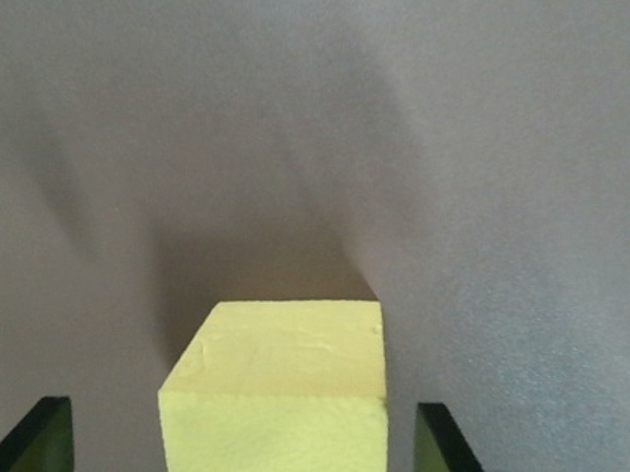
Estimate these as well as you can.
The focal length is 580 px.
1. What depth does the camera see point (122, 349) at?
It's 8.8 inches away.
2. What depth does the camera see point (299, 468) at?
It's 6.1 inches away.
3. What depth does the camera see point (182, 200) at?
It's 8.1 inches away.
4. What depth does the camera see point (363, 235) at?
It's 8.0 inches away.
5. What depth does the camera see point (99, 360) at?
It's 8.8 inches away.
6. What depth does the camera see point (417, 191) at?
It's 7.8 inches away.
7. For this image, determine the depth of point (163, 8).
7.4 inches.
